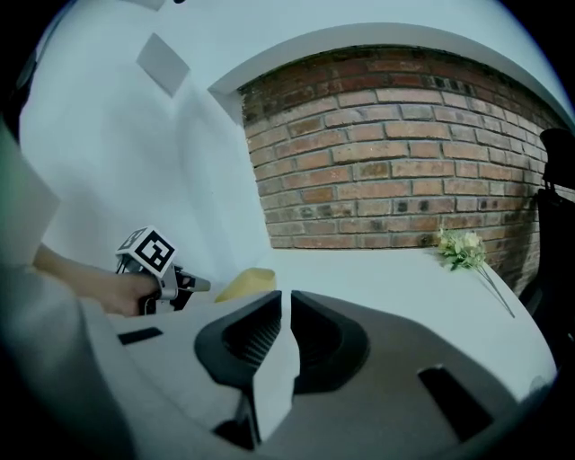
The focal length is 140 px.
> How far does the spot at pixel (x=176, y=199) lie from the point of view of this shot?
about 0.394 m
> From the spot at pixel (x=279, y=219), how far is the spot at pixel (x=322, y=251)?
about 0.211 m
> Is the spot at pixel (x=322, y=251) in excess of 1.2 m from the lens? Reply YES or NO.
NO
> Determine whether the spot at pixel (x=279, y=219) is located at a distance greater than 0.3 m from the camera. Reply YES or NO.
YES
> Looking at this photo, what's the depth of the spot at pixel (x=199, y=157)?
about 0.347 m
